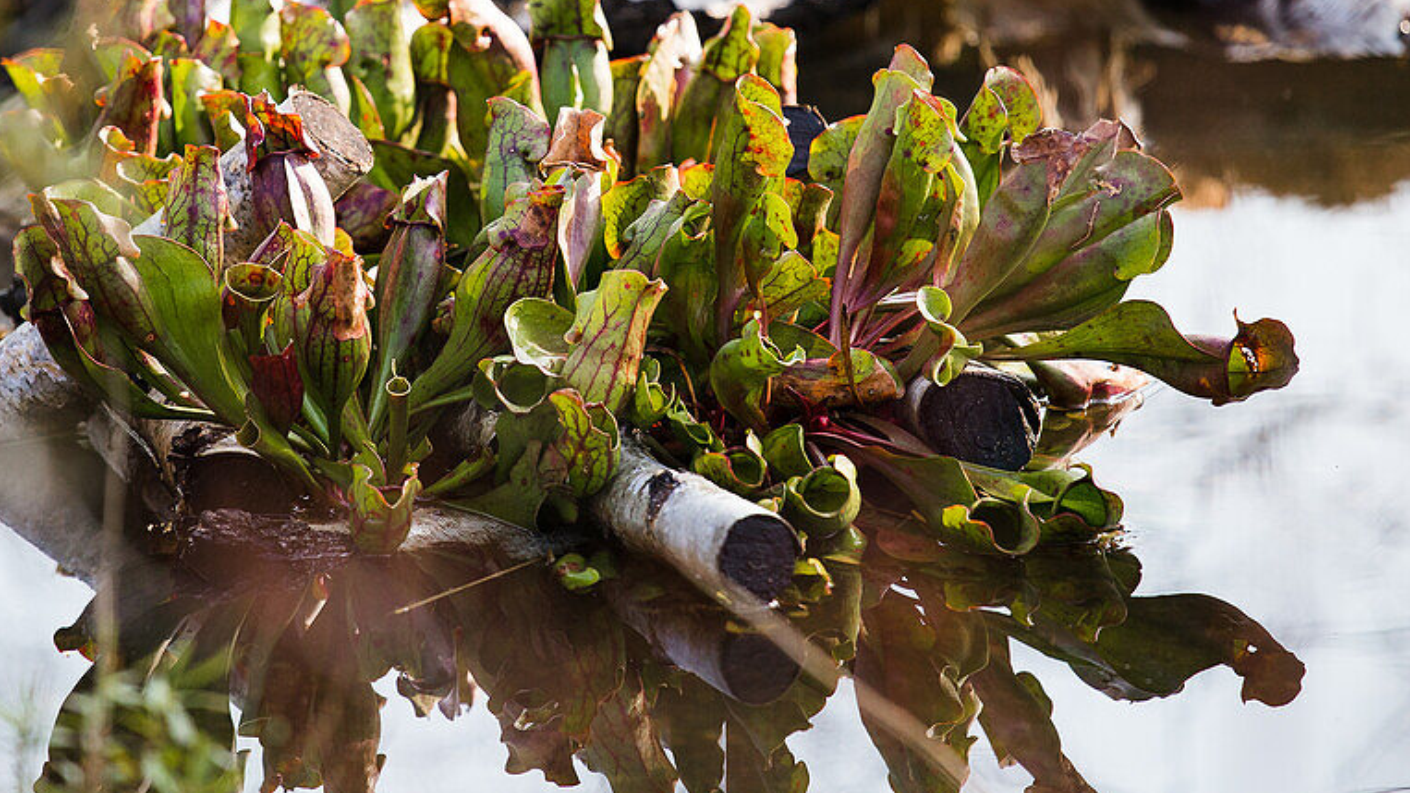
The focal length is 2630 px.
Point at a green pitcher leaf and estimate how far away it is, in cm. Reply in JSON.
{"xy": [1178, 352], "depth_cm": 106.2}
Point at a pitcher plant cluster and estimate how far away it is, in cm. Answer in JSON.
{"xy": [573, 248], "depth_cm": 104.8}
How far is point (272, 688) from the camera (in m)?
0.961
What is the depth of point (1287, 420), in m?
1.120
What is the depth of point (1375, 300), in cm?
122.9
